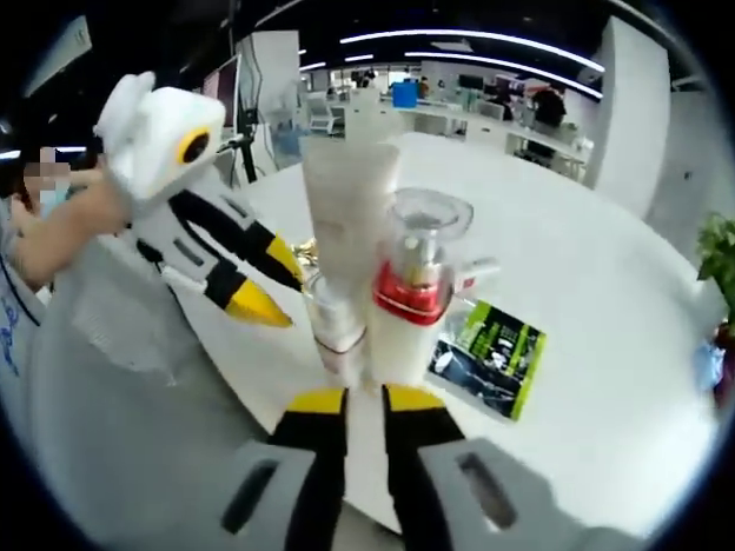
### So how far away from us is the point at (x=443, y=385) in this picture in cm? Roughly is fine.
20 cm

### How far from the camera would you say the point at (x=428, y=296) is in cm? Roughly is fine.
11 cm

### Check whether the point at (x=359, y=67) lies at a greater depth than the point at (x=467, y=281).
yes

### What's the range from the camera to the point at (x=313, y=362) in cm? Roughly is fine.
22 cm

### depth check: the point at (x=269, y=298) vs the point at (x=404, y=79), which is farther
the point at (x=404, y=79)

